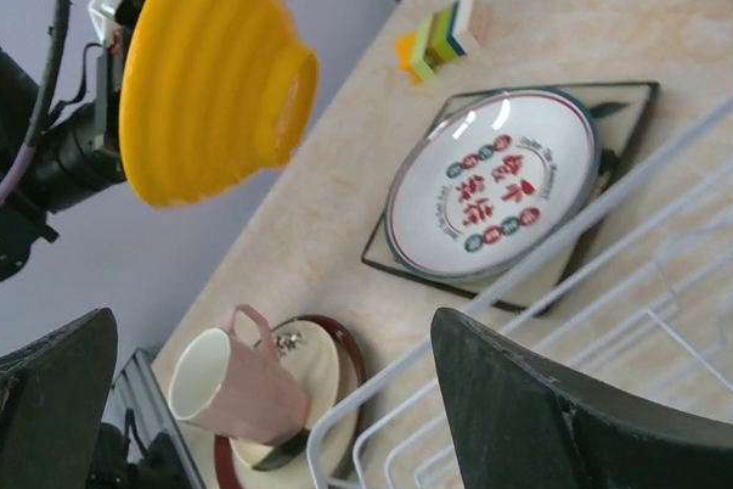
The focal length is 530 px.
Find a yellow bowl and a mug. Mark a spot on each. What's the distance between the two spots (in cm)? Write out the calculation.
Yellow bowl: pixel (221, 72), depth ≈ 20.6 cm
Mug: pixel (240, 398), depth ≈ 43.2 cm
Offset in the image plane ≈ 19.3 cm
Depth offset = 43.2 - 20.6 = 22.6 cm
Straight-line distance = √(offset in the image plane² + depth offset²) = √(19.3² + 22.6²) = 29.7 cm
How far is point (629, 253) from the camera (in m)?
0.37
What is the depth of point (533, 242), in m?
0.40
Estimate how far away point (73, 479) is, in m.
0.12
